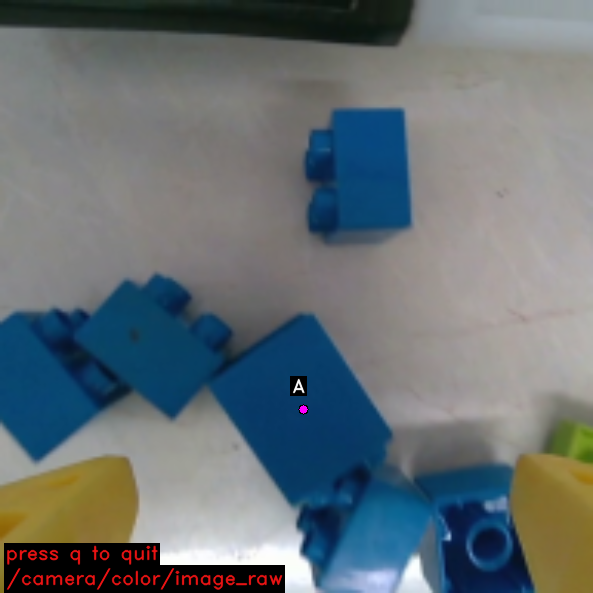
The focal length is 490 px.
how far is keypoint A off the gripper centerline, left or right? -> Left by 5mm
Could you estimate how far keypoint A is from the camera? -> 121mm
